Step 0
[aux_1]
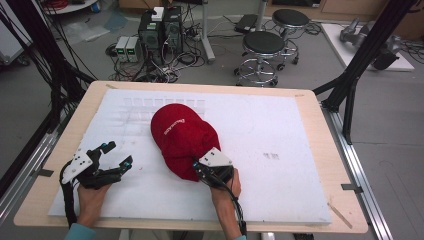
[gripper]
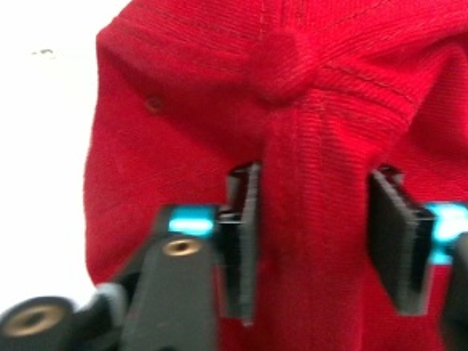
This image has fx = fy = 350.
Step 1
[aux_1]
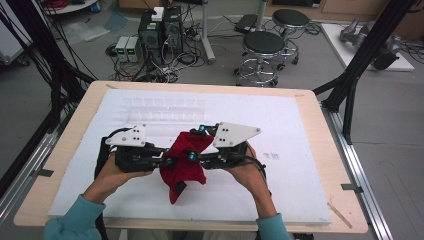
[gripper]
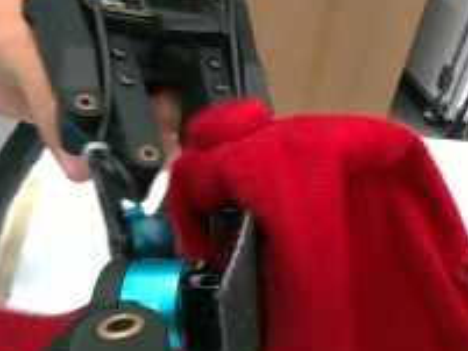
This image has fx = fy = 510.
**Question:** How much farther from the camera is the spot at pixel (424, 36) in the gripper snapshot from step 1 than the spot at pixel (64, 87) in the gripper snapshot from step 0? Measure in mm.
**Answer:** 2004 millimeters

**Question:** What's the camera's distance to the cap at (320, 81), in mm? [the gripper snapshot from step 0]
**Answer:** approx. 94 millimeters

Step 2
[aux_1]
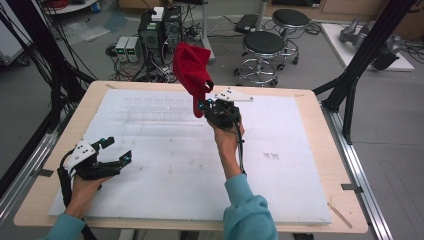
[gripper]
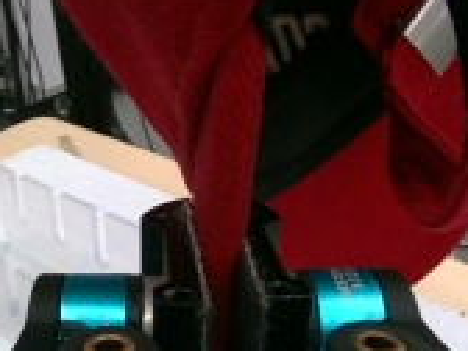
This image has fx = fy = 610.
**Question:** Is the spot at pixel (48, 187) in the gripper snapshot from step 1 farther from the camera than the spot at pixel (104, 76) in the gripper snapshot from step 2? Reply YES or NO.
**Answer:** NO

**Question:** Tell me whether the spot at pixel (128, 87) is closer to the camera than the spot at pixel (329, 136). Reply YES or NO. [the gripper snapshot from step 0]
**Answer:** NO

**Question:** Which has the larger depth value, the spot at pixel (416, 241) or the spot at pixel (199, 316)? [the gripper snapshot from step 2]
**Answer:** the spot at pixel (416, 241)

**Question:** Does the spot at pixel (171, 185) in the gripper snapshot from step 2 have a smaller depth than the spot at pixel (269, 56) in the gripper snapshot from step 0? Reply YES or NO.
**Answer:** NO

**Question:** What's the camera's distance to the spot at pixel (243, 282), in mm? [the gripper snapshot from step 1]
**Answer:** approx. 81 millimeters

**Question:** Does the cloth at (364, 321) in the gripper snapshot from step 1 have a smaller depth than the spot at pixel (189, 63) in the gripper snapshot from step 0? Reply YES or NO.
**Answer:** NO

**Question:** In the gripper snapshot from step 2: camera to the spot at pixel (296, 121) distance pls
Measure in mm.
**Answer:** approx. 171 millimeters

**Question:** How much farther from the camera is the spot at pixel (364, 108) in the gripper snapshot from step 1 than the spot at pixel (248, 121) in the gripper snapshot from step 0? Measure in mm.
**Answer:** 1932 millimeters

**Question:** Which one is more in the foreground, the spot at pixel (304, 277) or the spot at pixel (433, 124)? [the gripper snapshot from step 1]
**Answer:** the spot at pixel (304, 277)

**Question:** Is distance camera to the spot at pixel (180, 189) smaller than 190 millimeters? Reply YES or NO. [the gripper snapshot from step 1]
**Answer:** YES

